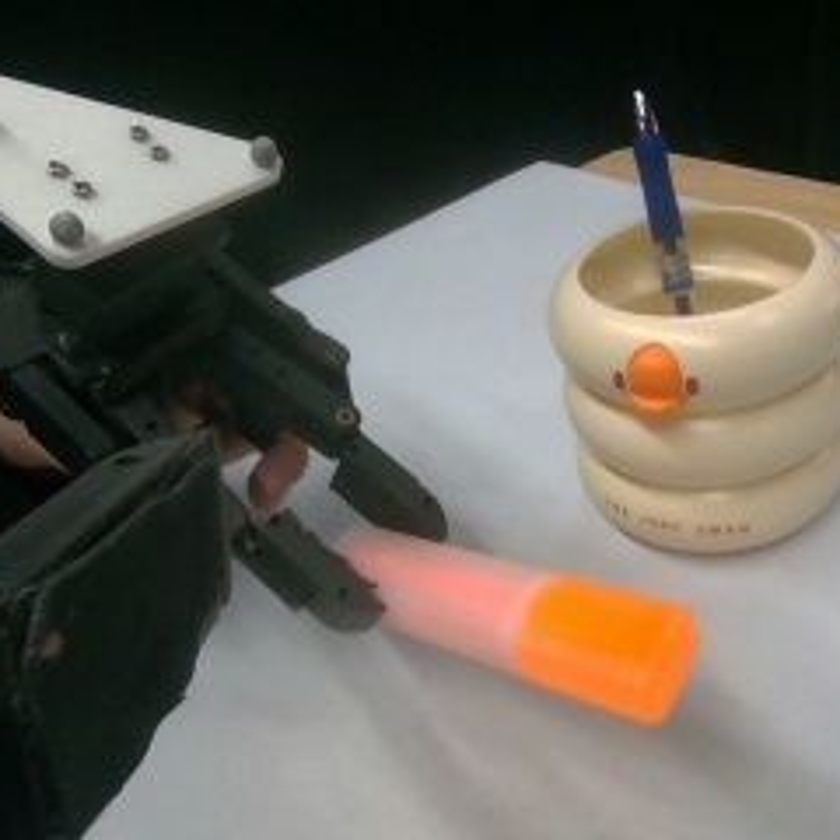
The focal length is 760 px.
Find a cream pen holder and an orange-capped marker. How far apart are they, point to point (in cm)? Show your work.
Cream pen holder: at (705, 393), depth ≈ 22.9 cm
Orange-capped marker: at (593, 638), depth ≈ 16.7 cm
Difference across the image ≈ 6.9 cm
Depth difference = 22.9 − 16.7 = 6.2 cm
Straight-line distance = √(difference across the image² + depth difference²) = √(6.9² + 6.2²) = 9.3 cm
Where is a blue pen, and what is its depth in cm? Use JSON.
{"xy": [663, 218], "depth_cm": 27.9}
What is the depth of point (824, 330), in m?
0.231
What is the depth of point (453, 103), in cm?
118.7
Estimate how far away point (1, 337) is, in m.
0.199
